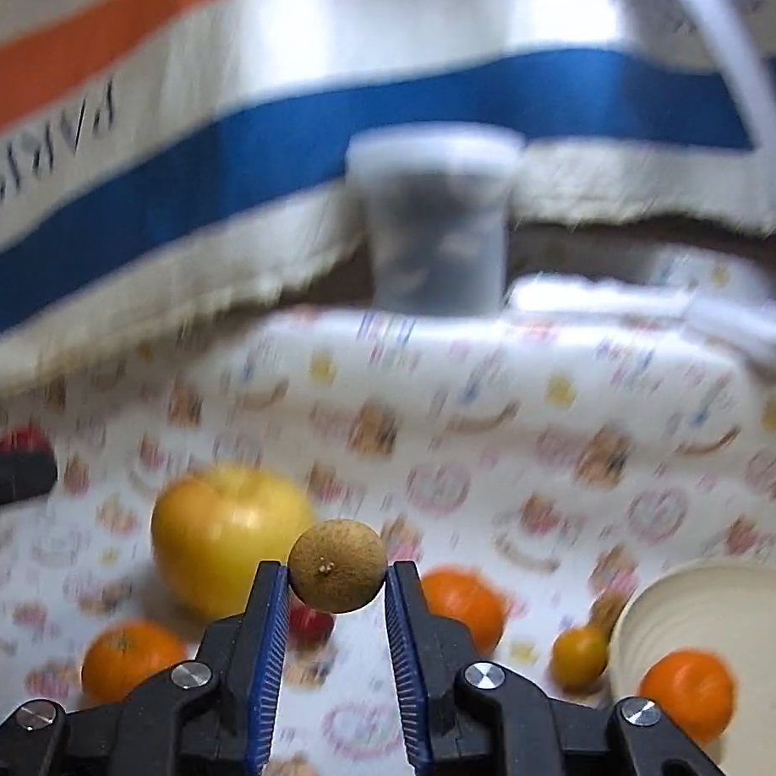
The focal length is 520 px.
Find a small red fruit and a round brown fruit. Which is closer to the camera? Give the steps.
Small red fruit: pixel (312, 625), depth: about 24.4 cm
Round brown fruit: pixel (337, 565), depth: about 11.9 cm
Depths: 11.9 < 24.4
Answer: round brown fruit
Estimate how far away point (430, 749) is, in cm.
6.7
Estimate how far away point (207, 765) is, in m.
0.064
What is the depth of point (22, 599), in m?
0.274
